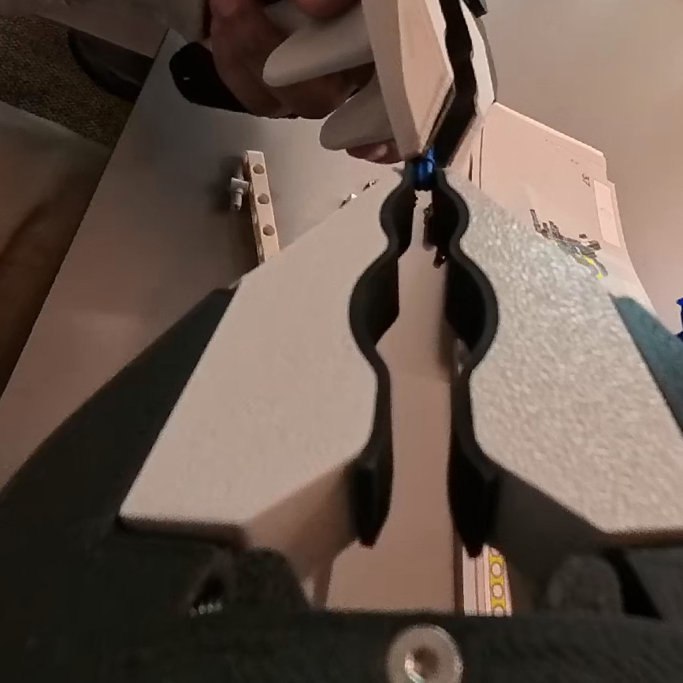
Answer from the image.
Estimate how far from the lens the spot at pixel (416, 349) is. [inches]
It's about 12.4 inches away.

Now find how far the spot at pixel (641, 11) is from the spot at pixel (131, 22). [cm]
48.7 centimeters or so.

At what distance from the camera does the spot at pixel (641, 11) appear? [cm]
It's 53.0 centimeters away.

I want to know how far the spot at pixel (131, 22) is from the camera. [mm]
About 279 millimeters.

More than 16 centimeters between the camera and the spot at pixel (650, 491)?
Nope.

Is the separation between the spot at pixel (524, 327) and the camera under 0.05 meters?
Nope.

